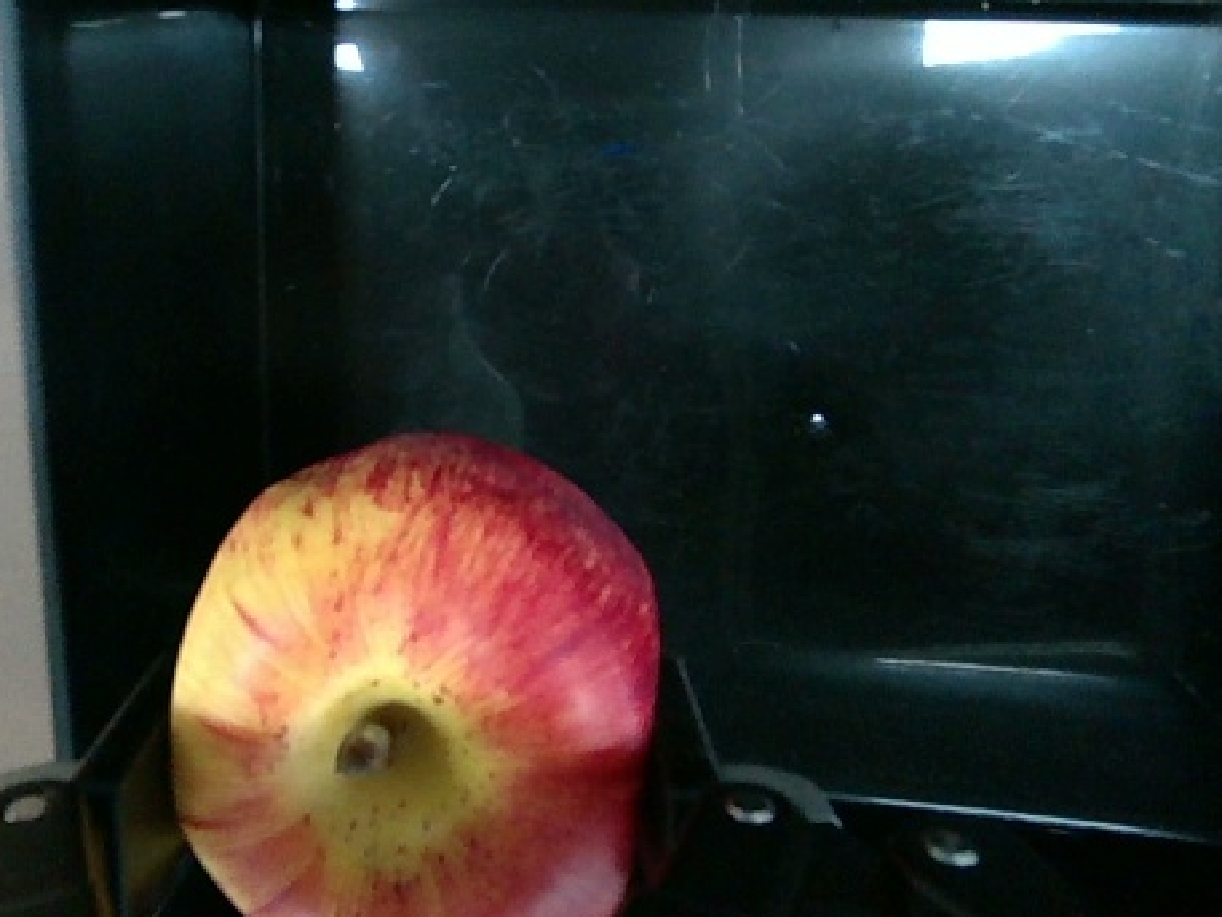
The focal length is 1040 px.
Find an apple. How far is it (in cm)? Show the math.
Position in the image: (421, 707)
Endpoints: (169, 705), (656, 705)
Size in pixels = 656 − 169 = 487 px
Physical size ≈ 6.3 cm
Distance from the camera = focal length × physical size ÷ size in pixels = 1040 × 6.3 ÷ 487 = 13.5 cm
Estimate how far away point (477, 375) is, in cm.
28.3
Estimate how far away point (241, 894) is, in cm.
13.1
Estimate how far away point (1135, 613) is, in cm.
26.9
